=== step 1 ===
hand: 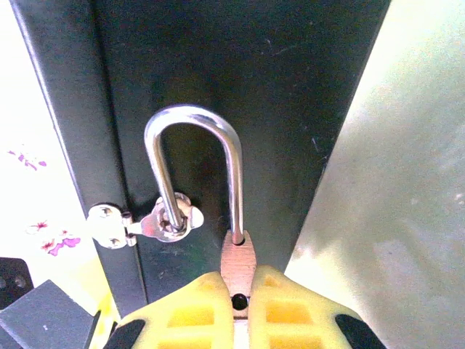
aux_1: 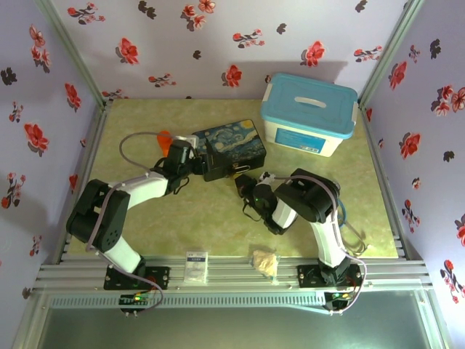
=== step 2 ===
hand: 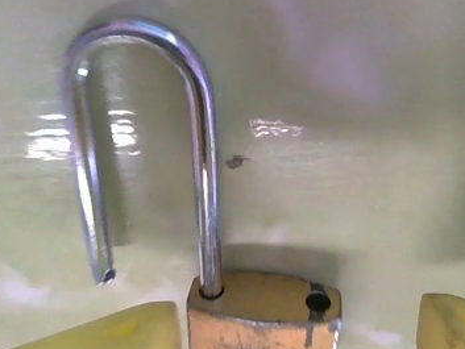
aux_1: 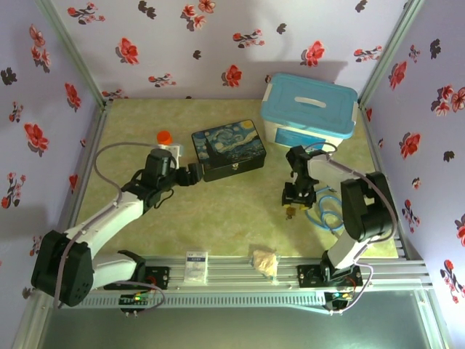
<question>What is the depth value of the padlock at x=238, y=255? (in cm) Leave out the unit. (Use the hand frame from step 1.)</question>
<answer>9.2</answer>
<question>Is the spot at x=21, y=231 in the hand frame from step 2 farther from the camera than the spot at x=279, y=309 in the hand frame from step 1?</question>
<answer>yes</answer>
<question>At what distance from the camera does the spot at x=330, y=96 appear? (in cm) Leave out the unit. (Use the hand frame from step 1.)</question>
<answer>7.2</answer>
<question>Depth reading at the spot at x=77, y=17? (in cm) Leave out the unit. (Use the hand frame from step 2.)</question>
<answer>7.9</answer>
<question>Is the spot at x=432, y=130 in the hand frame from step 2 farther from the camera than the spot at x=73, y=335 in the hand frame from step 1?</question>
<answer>no</answer>
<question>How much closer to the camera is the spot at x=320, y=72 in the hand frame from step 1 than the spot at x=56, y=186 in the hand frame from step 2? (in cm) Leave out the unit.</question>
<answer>3.4</answer>
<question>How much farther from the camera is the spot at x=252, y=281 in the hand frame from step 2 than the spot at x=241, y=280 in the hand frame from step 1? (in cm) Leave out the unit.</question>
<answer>2.4</answer>
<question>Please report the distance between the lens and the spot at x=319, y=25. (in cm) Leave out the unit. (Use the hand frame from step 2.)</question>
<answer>7.4</answer>
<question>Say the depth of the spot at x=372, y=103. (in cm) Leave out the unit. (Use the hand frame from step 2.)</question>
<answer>8.1</answer>
